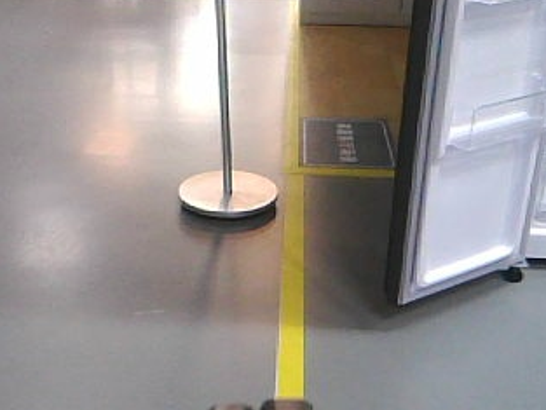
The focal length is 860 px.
Between the spot at [405, 288] and the spot at [68, 128], the more distant from the lens is the spot at [68, 128].
When the spot at [372, 341] and the spot at [267, 102] are compared by distance to the camera, the closer is the spot at [372, 341].
The spot at [25, 332] sits 1.75 meters from the camera.
The camera's distance to the spot at [297, 292] comes out to 1.92 meters.
Seen from the camera, the spot at [529, 191] lies at a depth of 1.88 meters.
Straight-line distance, the spot at [267, 102] to the spot at [372, 341]: 1.58 meters.
